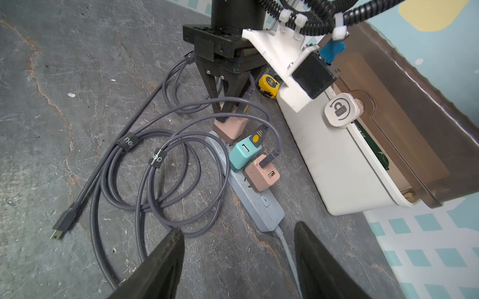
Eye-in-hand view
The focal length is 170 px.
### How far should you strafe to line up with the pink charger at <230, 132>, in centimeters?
Left by 1.0 cm

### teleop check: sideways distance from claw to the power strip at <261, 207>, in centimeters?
Right by 3.8 cm

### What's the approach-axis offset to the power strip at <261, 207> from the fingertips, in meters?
Around 0.129 m

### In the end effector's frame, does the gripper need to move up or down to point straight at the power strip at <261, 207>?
Down

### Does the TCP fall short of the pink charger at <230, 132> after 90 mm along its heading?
Yep

